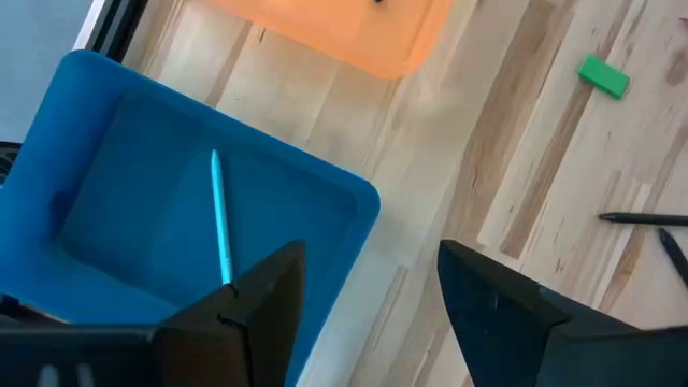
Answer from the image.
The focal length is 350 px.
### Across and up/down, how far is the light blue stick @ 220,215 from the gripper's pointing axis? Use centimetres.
12.3 cm left and 6.6 cm down

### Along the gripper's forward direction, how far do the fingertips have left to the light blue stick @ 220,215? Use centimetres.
18.8 cm

